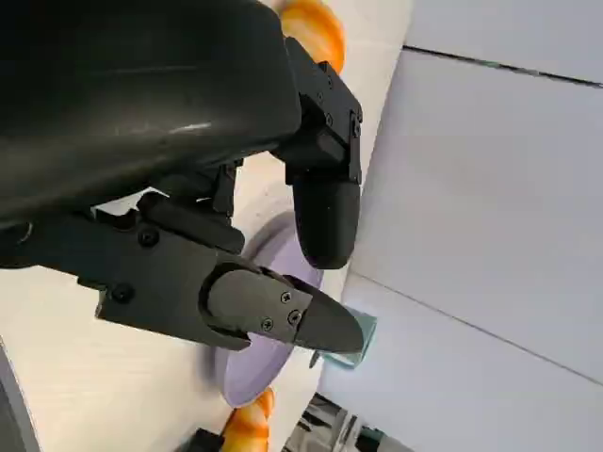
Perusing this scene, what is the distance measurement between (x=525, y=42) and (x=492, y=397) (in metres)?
0.605

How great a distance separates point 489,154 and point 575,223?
15.2 centimetres

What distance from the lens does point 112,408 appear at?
0.761 feet

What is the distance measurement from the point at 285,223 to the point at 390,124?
1.026 feet

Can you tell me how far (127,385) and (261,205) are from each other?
0.565 ft

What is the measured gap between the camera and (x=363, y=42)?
1.385 feet

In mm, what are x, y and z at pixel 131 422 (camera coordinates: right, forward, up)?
(-122, 256, -137)

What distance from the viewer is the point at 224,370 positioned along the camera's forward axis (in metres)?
0.305

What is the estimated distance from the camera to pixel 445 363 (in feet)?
2.359

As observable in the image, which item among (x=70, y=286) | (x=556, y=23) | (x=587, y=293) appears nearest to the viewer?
(x=70, y=286)

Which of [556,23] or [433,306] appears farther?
[433,306]

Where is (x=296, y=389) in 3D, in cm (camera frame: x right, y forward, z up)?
(-2.0, 73.2, -32.2)

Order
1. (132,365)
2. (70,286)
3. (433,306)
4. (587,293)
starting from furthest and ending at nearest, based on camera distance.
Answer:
(433,306) → (587,293) → (132,365) → (70,286)

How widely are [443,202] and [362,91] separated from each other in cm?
24.3

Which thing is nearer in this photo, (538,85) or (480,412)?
(538,85)

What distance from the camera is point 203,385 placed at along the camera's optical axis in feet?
1.125

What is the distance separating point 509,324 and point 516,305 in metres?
0.040

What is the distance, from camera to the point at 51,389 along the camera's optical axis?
0.184 meters

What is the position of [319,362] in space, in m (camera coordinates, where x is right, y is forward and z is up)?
(0.032, 0.892, -0.325)

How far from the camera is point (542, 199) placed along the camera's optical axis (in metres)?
0.530

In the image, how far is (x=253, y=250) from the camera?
1.131 feet

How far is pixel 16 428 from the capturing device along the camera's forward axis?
17.4cm

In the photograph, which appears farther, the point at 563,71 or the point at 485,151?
the point at 485,151
